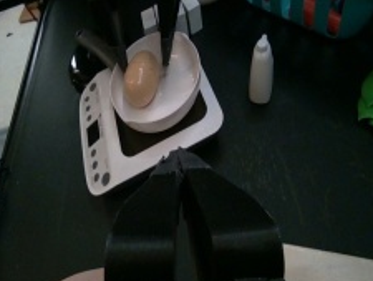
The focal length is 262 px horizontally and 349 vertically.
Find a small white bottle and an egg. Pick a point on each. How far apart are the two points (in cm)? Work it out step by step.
Small white bottle: pixel (259, 74), depth ≈ 30.3 cm
Egg: pixel (143, 77), depth ≈ 30.2 cm
Offset across the image ≈ 13.5 cm
Depth offset = 30.3 − 30.2 = 0.1 cm
Total distance = √(offset across the image² + depth offset²) = √(13.5² + 0.1²) = 13.5 cm
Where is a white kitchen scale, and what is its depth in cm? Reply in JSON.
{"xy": [138, 163], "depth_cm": 29.5}
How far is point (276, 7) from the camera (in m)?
0.369
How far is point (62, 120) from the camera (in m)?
0.398
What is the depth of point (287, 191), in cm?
27.4
